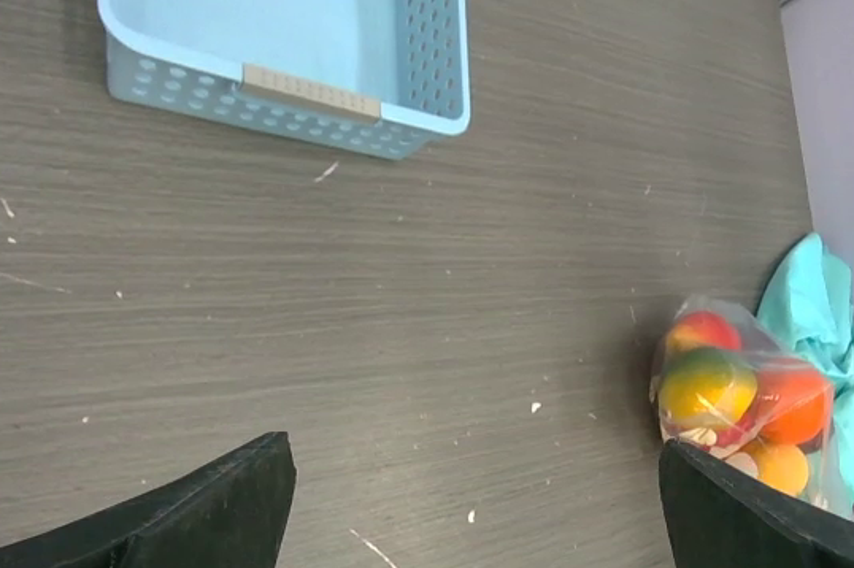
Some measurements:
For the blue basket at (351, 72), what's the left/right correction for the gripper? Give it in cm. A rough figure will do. That's 10 centimeters left.
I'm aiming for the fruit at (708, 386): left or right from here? Right, that's it.
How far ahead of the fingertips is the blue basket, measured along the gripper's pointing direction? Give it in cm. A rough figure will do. Approximately 38 centimeters.
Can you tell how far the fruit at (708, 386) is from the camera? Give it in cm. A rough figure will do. Depth: 48 centimeters.
